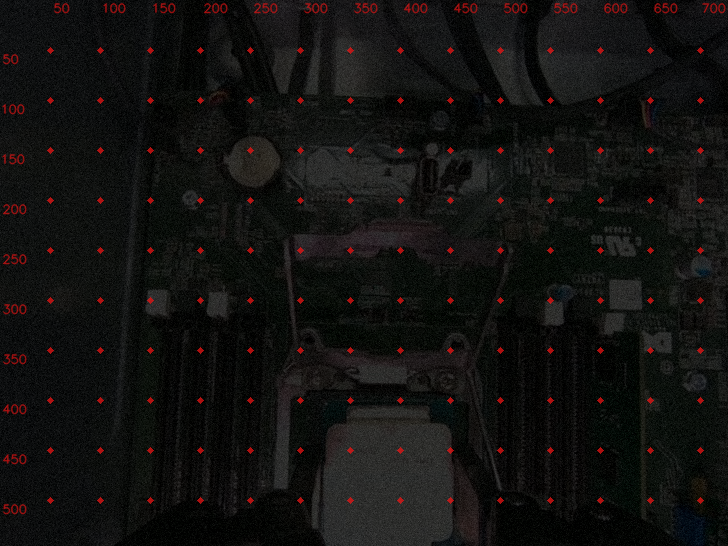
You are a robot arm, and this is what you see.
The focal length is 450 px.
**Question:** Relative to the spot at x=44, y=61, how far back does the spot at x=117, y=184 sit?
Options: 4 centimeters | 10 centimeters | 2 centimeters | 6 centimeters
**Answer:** 4 centimeters

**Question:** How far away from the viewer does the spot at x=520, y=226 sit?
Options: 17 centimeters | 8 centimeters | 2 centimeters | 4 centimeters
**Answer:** 17 centimeters

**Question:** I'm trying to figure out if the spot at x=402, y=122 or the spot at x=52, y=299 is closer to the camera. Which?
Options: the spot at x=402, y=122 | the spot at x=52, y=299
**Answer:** the spot at x=52, y=299

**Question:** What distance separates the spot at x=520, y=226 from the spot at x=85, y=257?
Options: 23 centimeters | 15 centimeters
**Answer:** 15 centimeters

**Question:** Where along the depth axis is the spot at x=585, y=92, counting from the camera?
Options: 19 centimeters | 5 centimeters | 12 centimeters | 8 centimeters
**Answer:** 19 centimeters

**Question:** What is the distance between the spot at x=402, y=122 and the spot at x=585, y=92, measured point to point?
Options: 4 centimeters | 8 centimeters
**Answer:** 8 centimeters

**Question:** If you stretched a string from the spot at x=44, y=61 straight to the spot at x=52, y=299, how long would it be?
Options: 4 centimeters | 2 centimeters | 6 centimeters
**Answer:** 6 centimeters

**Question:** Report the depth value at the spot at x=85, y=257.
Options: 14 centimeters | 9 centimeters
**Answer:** 14 centimeters

